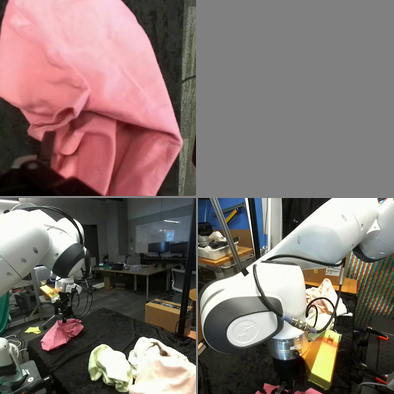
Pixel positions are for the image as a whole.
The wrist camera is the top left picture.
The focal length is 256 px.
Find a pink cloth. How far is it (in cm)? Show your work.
Location: (84, 55)
Edges: (23, 115), (160, 72)
Apparent size = √((160 − 23)² + (115 − 72)²) = 144 px
Physical size ≈ 13.1 cm
Distance from the camera = focal length × physical size ÷ apparent size = 256 × 13.1 ÷ 144 = 23.3 cm
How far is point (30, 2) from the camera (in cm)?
22.4
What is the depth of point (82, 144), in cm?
23.8
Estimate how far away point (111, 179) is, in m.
0.24
